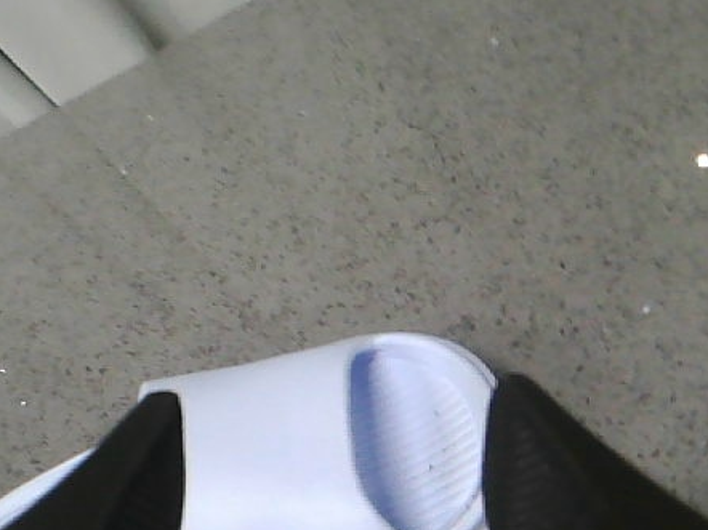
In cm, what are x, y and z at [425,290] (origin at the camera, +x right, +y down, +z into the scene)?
(3.0, 1.1, 33.4)

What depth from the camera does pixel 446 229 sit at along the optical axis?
349mm

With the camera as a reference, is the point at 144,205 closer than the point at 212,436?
No

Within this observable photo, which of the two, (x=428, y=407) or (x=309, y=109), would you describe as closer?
(x=428, y=407)

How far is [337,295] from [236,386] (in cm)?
8.5

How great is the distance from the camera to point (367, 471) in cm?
25.6

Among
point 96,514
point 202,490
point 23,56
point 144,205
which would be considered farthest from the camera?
point 23,56

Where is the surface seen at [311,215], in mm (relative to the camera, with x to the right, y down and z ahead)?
(-22, -25, 399)

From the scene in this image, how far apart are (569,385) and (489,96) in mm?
167

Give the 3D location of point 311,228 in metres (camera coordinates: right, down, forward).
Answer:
(-0.021, -0.019, 0.393)

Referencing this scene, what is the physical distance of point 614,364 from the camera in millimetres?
275

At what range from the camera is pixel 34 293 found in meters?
0.476

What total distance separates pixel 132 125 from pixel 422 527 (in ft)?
1.296

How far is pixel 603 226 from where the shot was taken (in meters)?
0.311

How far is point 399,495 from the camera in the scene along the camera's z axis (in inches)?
10.20

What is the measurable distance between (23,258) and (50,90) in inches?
6.94

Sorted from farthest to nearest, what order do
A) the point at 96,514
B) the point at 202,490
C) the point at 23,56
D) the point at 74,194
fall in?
the point at 23,56 > the point at 74,194 > the point at 202,490 > the point at 96,514

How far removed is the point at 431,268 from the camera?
33.9 cm

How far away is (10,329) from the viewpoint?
1.525 ft

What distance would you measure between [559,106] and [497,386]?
0.277 metres

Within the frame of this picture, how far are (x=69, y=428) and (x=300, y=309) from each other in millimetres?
131

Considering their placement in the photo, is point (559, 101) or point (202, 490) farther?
point (559, 101)

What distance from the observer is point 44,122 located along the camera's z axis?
62.3 cm
